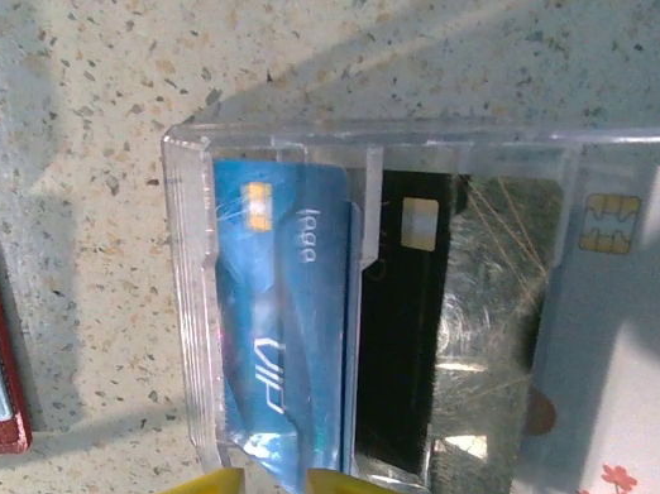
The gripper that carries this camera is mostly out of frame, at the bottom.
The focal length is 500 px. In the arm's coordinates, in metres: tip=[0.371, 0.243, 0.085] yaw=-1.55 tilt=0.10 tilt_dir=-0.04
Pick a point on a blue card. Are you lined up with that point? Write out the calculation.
Blue card: pixel (278, 329)
Going straight down, the gripper lands at: (272, 390)
Error right in the image ≈ 0.001 m
Error up in the image ≈ 0.017 m
Image right, in the arm's axes = (cos(yaw), sin(yaw)) = (cos(-1.55), sin(-1.55)) = (0.021, -1.000)
Image up, in the arm's axes = (-sin(yaw), cos(yaw)) = (1.000, 0.021)
Move = error right · image right + error up · image up = 0.001 · (0.021, -1.000) + 0.017 · (1.000, 0.021) = (0.017, -0.001) m
New position = tip + move = (0.371, 0.243) + (0.017, -0.001) = (0.388, 0.242) m
Length of the move = √(0.017² + (-0.001)²) = 0.017 m
Lined up (within 0.02 m)? 0.017 < 0.02, so yes
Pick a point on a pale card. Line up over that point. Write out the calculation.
Pale card: pixel (607, 380)
Going straight down, the gripper lands at: (272, 390)
Error right in the image ≈ 0.069 m
Error up in the image ≈ 0.015 m
Image right, in the arm's axes = (cos(yaw), sin(yaw)) = (cos(-1.55), sin(-1.55)) = (0.021, -1.000)
Image up, in the arm's axes = (-sin(yaw), cos(yaw)) = (1.000, 0.021)
Move = error right · image right + error up · image up = 0.069 · (0.021, -1.000) + 0.015 · (1.000, 0.021) = (0.016, -0.069) m
New position = tip + move = (0.371, 0.243) + (0.016, -0.069) = (0.387, 0.174) m
Length of the move = √(0.016² + (-0.069)²) = 0.071 m
Already lined up (within 0.02 m)? 0.071 ≥ 0.02, so no
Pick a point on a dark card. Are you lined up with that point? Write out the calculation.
Dark card: pixel (398, 343)
Going straight down, the gripper lands at: (272, 390)
Error right in the image ≈ 0.028 m
Error up in the image ≈ 0.018 m
Image right, in the arm's axes = (cos(yaw), sin(yaw)) = (cos(-1.55), sin(-1.55)) = (0.021, -1.000)
Image up, in the arm's axes = (-sin(yaw), cos(yaw)) = (1.000, 0.021)
Move = error right · image right + error up · image up = 0.028 · (0.021, -1.000) + 0.018 · (1.000, 0.021) = (0.019, -0.028) m
New position = tip + move = (0.371, 0.243) + (0.019, -0.028) = (0.390, 0.215) m
Length of the move = √(0.019² + (-0.028)²) = 0.034 m
Lined up (within 0.02 m)? 0.034 ≥ 0.02, so no
